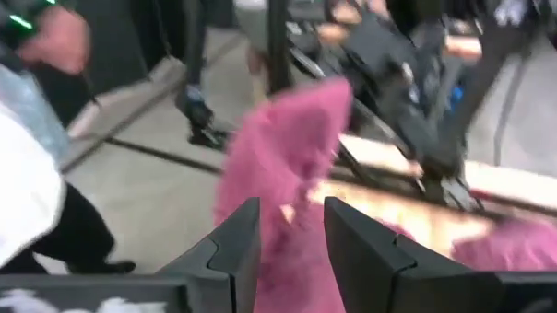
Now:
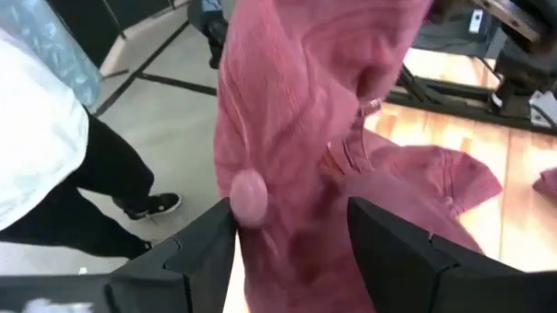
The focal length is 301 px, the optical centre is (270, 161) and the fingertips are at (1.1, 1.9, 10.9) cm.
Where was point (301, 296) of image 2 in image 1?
[265, 303]
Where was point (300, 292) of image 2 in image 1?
[264, 299]
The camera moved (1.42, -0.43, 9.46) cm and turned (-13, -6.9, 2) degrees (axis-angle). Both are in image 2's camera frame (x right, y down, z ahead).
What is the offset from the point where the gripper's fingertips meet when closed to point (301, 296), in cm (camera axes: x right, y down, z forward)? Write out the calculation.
Match in image 1: (265, 303)
Lens distortion: small
With the camera's turn undone = (265, 303) rotated by (13, 6.9, -2) degrees = (304, 226)
Disparity in y = 226 - 296 = -70 px
Pixels from centre = 226 - 161 = 65 px
Depth = (focal length × move down - pixels from centre × move ahead) / disparity = (301 × (-0.43) - 65 × 9.46) / (-70) = (-129.43 - 614.9) / (-70) = -744.33 / (-70) = 10.6 cm
Right of the camera = (x - centre x) × depth / focal length = (301 - 270) × 10.6 / 301 = 1.1 cm
Down from the camera = (y - centre y) × depth / focal length = (296 - 161) × 10.6 / 301 = 4.8 cm
From the fingertips = (right, down, depth) - fingertips = (1.1, 4.8, 10.6) - (1.1, 1.9, 10.9) = (0.0, 2.9, -0.3) cm
Between the fingers? no
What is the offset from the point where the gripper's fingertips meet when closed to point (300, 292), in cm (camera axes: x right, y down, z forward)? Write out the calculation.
Match in image 1: (264, 299)
Lens distortion: small
With the camera's turn undone = (264, 299) rotated by (13, 6.9, -2) degrees = (303, 223)
Disparity in y = 223 - 292 = -69 px
Pixels from centre = 223 - 161 = 62 px
Depth = (focal length × move down - pixels from centre × move ahead) / disparity = (301 × (-0.43) - 62 × 9.46) / (-69) = (-129.43 - 586.52) / (-69) = -715.95 / (-69) = 10.4 cm
Right of the camera = (x - centre x) × depth / focal length = (300 - 270) × 10.4 / 301 = 1.0 cm
Down from the camera = (y - centre y) × depth / focal length = (292 - 161) × 10.4 / 301 = 4.5 cm
From the fingertips = (right, down, depth) - fingertips = (1.0, 4.5, 10.4) - (1.1, 1.9, 10.9) = (-0.1, 2.6, -0.5) cm
Between the fingers? no
